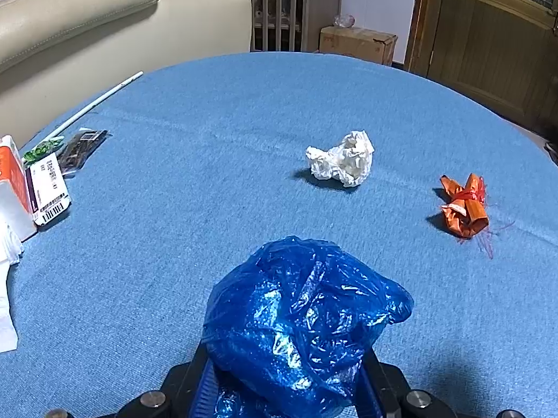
The camera depth at the orange wrapper is 25.8 centimeters.
The camera depth at the blue plastic bag at [292, 321] is 9.4 centimeters.
The blue plastic bag at [292, 321] is approximately 5.1 centimeters in width.
From the blue plastic bag at [292, 321] to the orange wrapper at [465, 215] it is 23.5 centimeters.
